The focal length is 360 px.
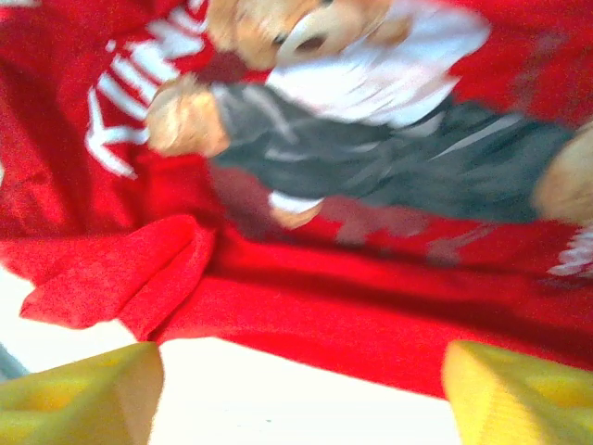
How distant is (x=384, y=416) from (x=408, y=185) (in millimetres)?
130

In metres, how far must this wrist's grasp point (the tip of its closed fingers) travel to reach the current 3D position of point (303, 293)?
0.110

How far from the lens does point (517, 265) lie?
0.580 ft

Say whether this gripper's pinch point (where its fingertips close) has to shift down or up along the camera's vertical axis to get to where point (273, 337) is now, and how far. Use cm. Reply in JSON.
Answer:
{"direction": "down", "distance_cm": 3.2}

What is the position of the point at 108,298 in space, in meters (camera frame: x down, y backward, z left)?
(0.048, -0.238, 0.125)

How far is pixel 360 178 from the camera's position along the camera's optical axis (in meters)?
0.208

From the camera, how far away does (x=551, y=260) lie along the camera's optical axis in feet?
0.564

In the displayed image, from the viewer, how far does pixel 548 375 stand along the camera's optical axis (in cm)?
7.1

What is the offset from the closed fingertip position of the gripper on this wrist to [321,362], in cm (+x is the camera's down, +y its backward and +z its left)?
(4.4, -11.7, -1.3)

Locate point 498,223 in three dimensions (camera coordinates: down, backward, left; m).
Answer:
(-0.001, -0.182, -0.102)

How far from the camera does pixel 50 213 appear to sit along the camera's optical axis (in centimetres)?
24.8

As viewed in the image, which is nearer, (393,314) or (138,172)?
(393,314)

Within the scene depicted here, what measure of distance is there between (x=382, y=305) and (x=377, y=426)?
0.073 meters

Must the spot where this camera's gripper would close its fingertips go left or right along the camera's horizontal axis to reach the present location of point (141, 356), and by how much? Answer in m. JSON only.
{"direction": "left", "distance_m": 0.037}

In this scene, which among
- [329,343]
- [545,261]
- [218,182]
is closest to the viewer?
[545,261]

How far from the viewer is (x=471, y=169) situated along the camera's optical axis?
0.189 metres

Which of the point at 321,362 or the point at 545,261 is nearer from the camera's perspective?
the point at 545,261

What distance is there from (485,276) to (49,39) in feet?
1.129

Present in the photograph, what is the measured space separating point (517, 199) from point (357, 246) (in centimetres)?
8.4

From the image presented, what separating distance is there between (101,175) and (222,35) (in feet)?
0.414

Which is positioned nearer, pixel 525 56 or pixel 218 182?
pixel 525 56

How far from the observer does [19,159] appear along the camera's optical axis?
0.259 meters

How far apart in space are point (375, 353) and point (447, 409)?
4.9cm

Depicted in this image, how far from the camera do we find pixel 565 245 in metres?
0.172

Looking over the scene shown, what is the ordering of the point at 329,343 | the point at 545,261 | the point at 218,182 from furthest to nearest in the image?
the point at 218,182
the point at 329,343
the point at 545,261

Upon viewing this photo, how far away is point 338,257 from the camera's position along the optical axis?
0.661 ft

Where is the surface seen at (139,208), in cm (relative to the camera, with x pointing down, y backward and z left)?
(-1.3, -25.0, 11.0)
